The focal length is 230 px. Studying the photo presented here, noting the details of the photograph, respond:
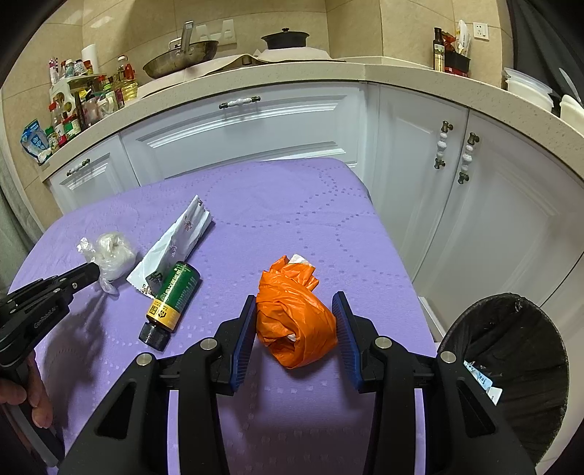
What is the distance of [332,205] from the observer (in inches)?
9.27

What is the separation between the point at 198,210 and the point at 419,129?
0.55 meters

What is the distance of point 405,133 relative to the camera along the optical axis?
0.51 metres

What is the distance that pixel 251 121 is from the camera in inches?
23.10

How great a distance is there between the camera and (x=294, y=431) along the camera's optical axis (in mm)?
91

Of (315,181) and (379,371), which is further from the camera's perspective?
(315,181)

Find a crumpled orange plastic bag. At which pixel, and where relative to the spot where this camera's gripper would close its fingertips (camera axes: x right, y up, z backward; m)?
[294, 322], offset (-0.002, 0.004, 0.038)

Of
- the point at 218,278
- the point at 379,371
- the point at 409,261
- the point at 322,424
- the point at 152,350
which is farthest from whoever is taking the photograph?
the point at 409,261

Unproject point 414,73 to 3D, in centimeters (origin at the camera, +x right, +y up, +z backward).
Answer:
(28.3, 41.0, -35.8)

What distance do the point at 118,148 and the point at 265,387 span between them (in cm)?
75.9

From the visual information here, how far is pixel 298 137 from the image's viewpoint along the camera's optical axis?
2.171 ft

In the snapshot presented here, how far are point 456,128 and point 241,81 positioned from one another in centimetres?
55.4

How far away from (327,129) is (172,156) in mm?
507

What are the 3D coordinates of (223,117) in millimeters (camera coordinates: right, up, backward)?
(-211, 376, -558)

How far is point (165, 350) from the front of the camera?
130mm

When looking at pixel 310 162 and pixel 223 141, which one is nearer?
pixel 310 162

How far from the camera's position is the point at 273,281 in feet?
0.37

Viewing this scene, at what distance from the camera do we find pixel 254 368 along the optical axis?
119 millimetres

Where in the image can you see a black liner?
(511, 365)
